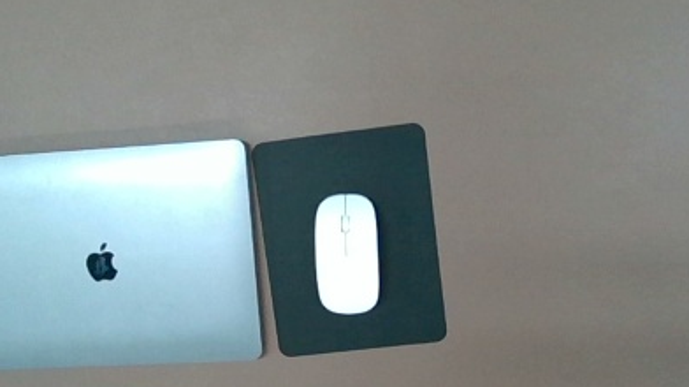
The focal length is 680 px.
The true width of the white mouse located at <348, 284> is 5.7 cm.
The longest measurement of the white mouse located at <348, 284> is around 11.1 cm.
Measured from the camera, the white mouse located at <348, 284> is 63.1 cm away.
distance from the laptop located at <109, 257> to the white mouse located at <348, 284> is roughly 23.4 cm
